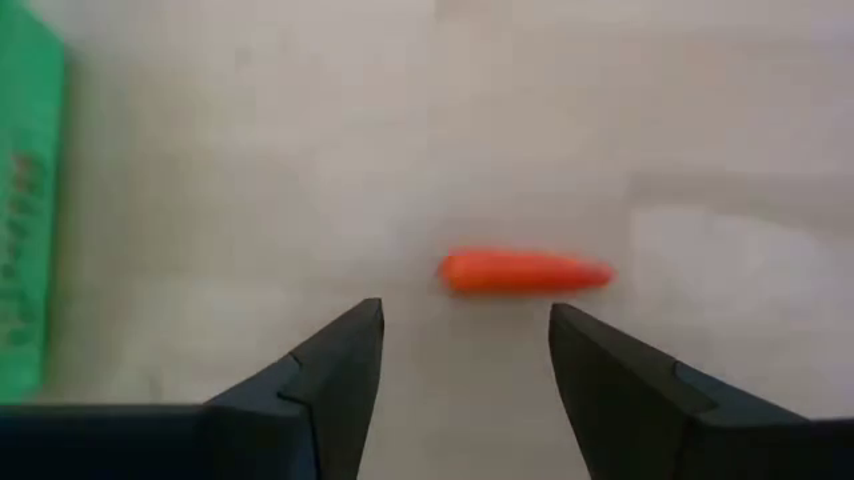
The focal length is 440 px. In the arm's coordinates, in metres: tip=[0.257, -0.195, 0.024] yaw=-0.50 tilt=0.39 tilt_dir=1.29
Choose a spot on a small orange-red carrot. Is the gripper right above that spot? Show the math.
Small orange-red carrot: pixel (478, 271)
Going straight down, the gripper lands at: (470, 302)
Gap right in the image ≈ 0.002 m
Gap up in the image ≈ 0.010 m
Image right, in the arm's axes = (cos(yaw), sin(yaw)) = (cos(-0.50), sin(-0.50)) = (0.878, -0.479)
Image up, in the arm's axes = (-sin(yaw), cos(yaw)) = (0.479, 0.878)
Move = gap right * image right + gap up * image up = 0.002 * (0.878, -0.479) + 0.010 * (0.479, 0.878) = (0.007, 0.008) m
Target = tip + move = (0.257, -0.195) + (0.007, 0.008) = (0.264, -0.187) m
Length of the move = sqrt(0.007^2 + 0.008^2) = 0.011 m
Lined up (within 0.02 m)? 0.011 < 0.02, so yes
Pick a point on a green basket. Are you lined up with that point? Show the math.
Green basket: pixel (31, 47)
Going straight down, the gripper lands at: (470, 302)
Gap right in the image ≈ -0.138 m
Gap up in the image ≈ 0.081 m
Image right, in the arm's axes = (cos(yaw), sin(yaw)) = (cos(-0.50), sin(-0.50)) = (0.878, -0.479)
Image up, in the arm's axes = (-sin(yaw), cos(yaw)) = (0.479, 0.878)
Move = gap right * image right + gap up * image up = -0.138 * (0.878, -0.479) + 0.081 * (0.479, 0.878) = (-0.082, 0.137) m
Target = tip + move = (0.257, -0.195) + (-0.082, 0.137) = (0.175, -0.058) m
Length of the move = sqrt((-0.082)^2 + 0.137^2) = 0.160 m
Lined up (within 0.02 m)? 0.160 >= 0.02, so no
